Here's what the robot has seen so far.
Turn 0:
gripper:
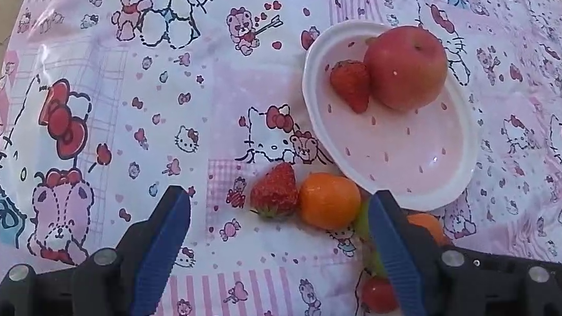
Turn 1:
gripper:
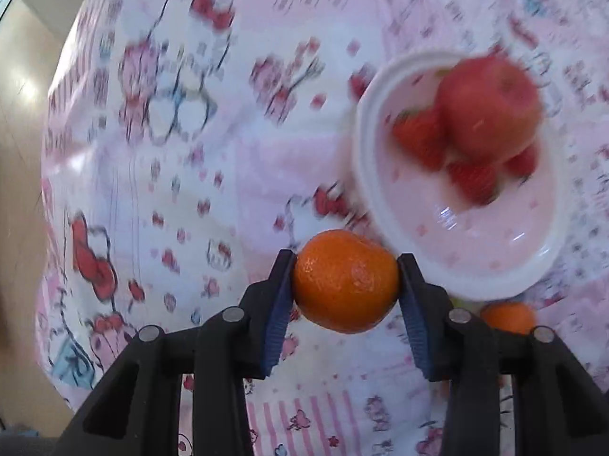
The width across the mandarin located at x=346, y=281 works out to 43 millimetres.
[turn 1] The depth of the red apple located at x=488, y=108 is 164 millimetres.
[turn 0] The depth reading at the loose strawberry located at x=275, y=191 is 206 millimetres.
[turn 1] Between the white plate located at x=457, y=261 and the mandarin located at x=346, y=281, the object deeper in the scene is the white plate.
